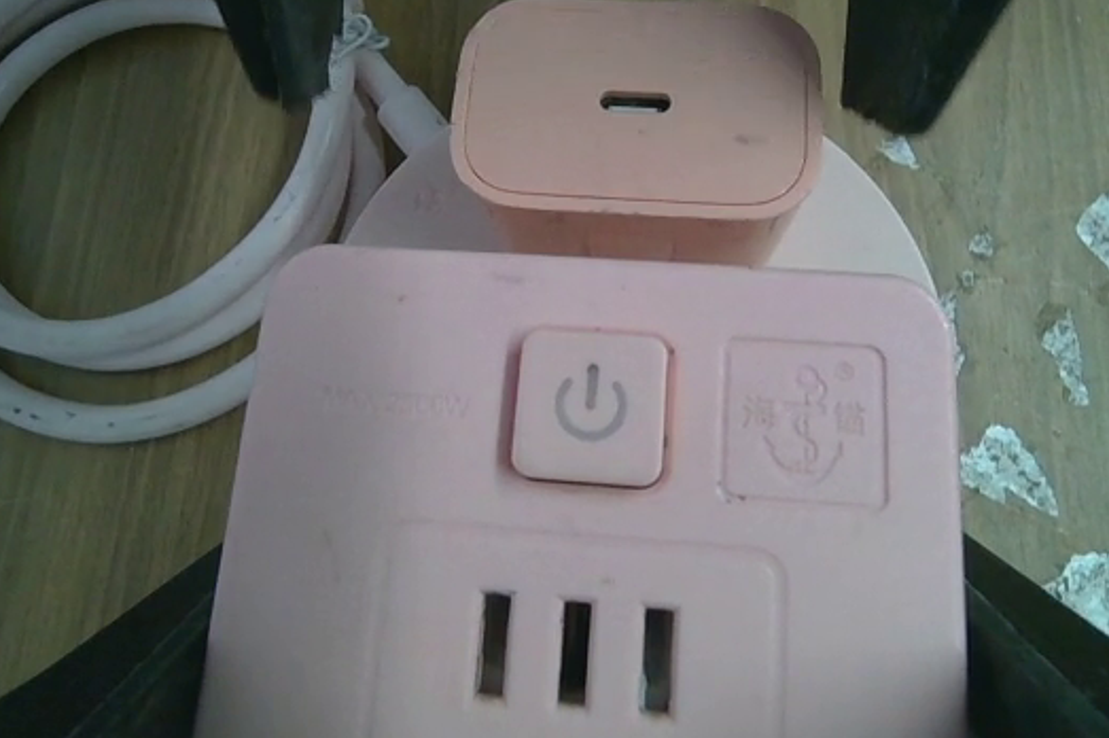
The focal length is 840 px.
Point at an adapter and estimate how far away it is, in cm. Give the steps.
Location: (628, 130)
Endpoints: (452, 121), (820, 137)
Span in the image = sqrt((820 - 452)^2 + (137 - 121)^2) = 368 px
Real span: about 4.2 cm
Depth = focal length * real span / span in the image = 840 * 4.2 / 368 = 9.6 cm
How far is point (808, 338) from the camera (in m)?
0.069
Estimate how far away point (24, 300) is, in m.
0.168
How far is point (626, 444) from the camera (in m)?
0.066
